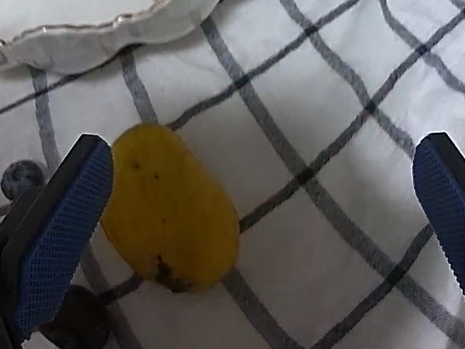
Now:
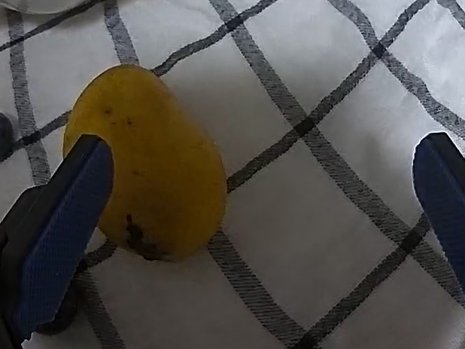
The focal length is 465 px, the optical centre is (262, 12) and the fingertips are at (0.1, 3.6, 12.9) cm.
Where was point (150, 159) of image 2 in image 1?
[173, 207]
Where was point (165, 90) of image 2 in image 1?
[183, 144]
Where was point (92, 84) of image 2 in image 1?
[119, 141]
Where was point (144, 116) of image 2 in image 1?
[167, 170]
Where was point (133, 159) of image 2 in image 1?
[160, 208]
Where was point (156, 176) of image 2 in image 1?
[179, 221]
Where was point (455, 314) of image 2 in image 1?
[434, 336]
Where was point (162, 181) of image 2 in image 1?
[183, 225]
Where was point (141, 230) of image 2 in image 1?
[169, 268]
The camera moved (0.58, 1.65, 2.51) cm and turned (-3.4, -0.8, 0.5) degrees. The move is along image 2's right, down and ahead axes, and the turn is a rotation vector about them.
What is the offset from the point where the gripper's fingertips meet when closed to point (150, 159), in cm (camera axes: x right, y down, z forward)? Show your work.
Same point in image 1: (173, 207)
Lens distortion: large, but it has little effect on this depth
Without the rotation = (173, 207) rotated by (3.4, 0.8, -0.5) degrees = (183, 176)
Parallax in x = 183 - 150 = 33 px
Pixels from centre = 183 - 262 = -79 px
Depth = (focal length * move right - pixels from centre * move ahead) / parallax = (465 * 0.58 - (-79) * 2.51) / 33 = (269.7 - (-198.29)) / 33 = 467.99 / 33 = 14.2 cm
Right of the camera ~ -3.6 cm
Down from the camera ~ 4.7 cm
From the fingertips = (right, down, depth) - fingertips = (-3.6, 4.7, 14.2) - (0.1, 3.6, 12.9) = (-3.7, 1.1, 1.3) cm
Would the fingertips close on that exact spot? maybe
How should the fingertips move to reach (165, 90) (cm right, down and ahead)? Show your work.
Same point in image 1: (183, 144)
Lens distortion: small
Without the rotation = (183, 144) rotated by (3.4, 0.8, -0.5) degrees = (192, 115)
Parallax in x = 192 - 165 = 27 px
Pixels from centre = 192 - 262 = -70 px
Depth = (focal length * move right - pixels from centre * move ahead) / parallax = (465 * 0.58 - (-70) * 2.51) / 27 = (269.7 - (-175.7)) / 27 = 445.4 / 27 = 16.5 cm
Right of the camera = (x - centre x) * depth / focal length = (165 - 262) * 16.5 / 465 = -3.4 cm
Down from the camera = (y - centre y) * depth / focal length = (90 - 12) * 16.5 / 465 = 2.8 cm
From the fingertips = (right, down, depth) - fingertips = (-3.4, 2.8, 16.5) - (0.1, 3.6, 12.9) = (-3.5, -0.8, 3.6) cm
Would the fingertips close on that exact spot? no
